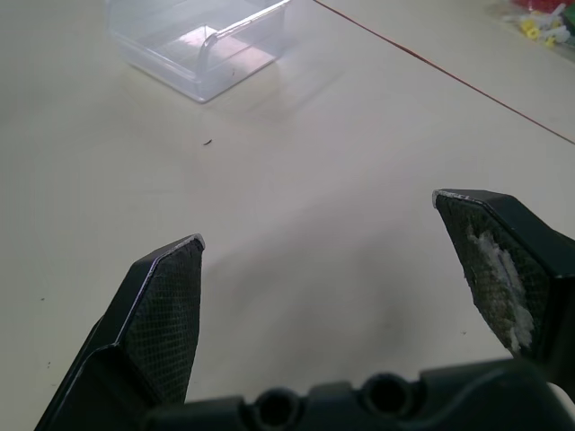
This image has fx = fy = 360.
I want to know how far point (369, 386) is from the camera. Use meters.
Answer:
0.057 m
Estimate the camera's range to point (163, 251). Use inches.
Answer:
3.2 in
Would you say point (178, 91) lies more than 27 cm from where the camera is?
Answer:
No
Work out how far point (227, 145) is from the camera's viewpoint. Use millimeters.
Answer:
180 mm
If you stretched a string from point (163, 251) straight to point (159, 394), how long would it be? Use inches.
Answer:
1.2 in
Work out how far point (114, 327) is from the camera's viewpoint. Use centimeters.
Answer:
6.1 cm
